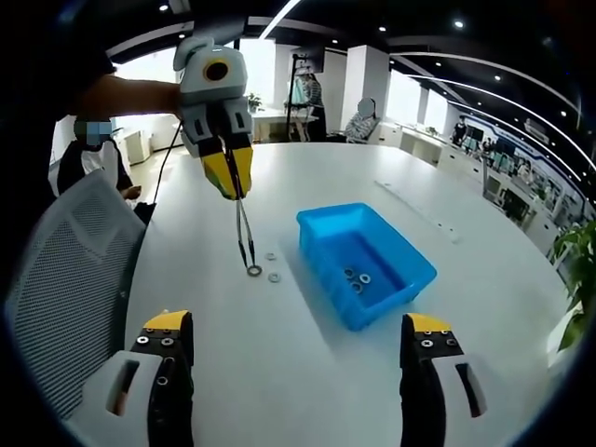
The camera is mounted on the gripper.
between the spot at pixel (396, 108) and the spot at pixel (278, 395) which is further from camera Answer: The spot at pixel (396, 108).
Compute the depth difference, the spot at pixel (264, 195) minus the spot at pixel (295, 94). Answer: About -125.2 centimeters.
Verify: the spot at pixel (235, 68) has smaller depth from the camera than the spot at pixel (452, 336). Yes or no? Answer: No.
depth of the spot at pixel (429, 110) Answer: About 409.1 centimeters.
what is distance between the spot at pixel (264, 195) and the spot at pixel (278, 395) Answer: About 36.6 centimeters.
